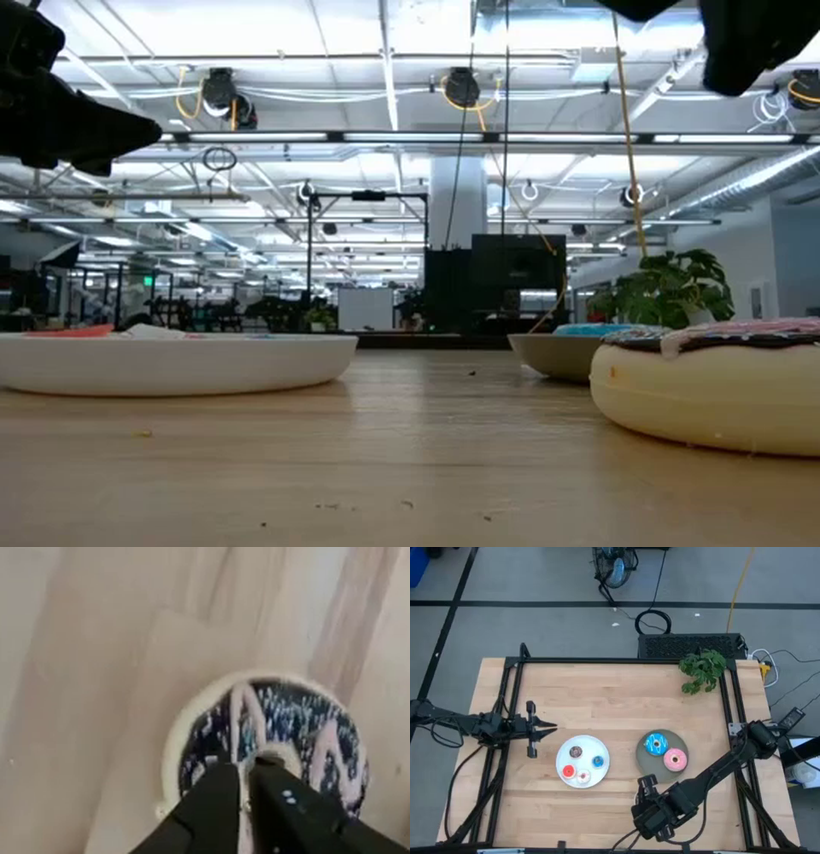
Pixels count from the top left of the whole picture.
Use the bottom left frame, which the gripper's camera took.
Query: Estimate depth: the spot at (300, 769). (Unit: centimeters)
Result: Approximately 18.3 cm.
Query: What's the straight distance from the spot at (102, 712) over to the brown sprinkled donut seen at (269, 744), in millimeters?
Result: Approximately 72 mm.
